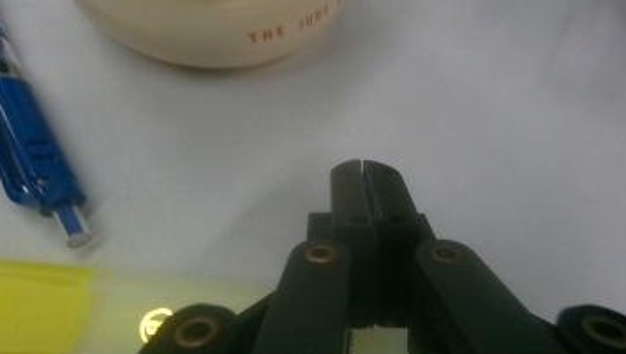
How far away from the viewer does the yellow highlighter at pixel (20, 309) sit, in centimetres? About 8.1 cm.
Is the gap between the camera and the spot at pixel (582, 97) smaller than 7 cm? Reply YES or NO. NO.
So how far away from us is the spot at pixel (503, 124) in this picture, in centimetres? About 14.6 cm.
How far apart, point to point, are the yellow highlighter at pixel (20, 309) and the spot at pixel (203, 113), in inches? About 2.8 in.
